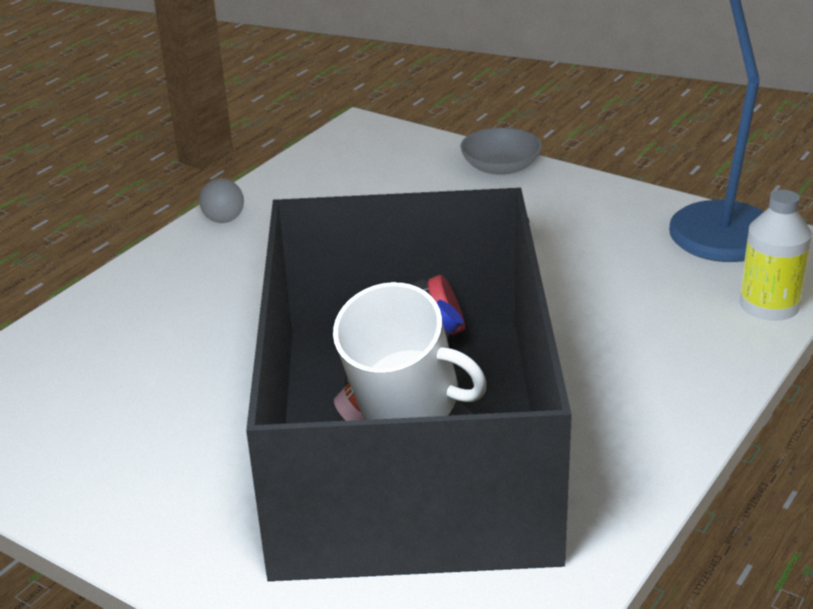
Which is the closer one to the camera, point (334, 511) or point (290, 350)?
point (334, 511)

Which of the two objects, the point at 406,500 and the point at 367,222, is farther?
the point at 367,222

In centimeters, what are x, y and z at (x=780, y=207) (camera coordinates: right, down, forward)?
(39.6, -10.3, 135.7)

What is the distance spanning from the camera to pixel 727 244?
1516 millimetres

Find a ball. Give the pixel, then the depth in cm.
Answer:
(221,200), 160.4 cm

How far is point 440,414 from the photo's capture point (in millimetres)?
1084

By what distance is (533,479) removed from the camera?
3.473 feet

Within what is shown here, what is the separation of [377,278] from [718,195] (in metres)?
2.371

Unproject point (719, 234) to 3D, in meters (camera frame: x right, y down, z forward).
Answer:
(0.375, -0.084, 1.536)

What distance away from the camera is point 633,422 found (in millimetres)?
1277

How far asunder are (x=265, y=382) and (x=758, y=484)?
67.01 inches

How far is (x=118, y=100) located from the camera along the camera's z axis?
4.255 meters

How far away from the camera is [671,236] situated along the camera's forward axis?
5.119 ft

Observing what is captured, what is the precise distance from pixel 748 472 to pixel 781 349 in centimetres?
130.8

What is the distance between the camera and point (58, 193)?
372.6 cm

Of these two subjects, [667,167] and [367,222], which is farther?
[667,167]

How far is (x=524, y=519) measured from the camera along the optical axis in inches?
42.66

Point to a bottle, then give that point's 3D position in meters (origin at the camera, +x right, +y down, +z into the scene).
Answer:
[776,260], at (0.396, -0.048, 1.372)

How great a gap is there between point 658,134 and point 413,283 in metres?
2.709
